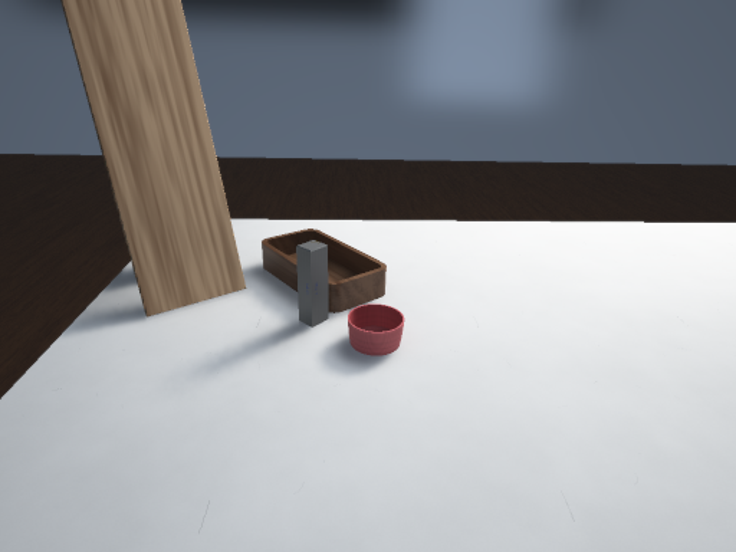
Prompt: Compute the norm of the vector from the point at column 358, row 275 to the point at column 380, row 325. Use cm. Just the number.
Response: 4.7

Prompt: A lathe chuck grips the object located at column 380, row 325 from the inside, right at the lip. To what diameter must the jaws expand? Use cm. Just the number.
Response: 3.6

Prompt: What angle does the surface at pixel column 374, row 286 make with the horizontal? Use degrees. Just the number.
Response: 90

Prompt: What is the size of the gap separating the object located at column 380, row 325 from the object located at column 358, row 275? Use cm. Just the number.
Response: 2.8

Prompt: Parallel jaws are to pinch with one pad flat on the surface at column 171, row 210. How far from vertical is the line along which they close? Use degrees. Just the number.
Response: 71

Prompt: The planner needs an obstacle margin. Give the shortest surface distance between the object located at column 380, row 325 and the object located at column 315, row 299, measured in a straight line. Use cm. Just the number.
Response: 2.5

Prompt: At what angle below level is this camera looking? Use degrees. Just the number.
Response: 26

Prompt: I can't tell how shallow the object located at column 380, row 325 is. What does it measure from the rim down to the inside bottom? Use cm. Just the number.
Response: 1.7

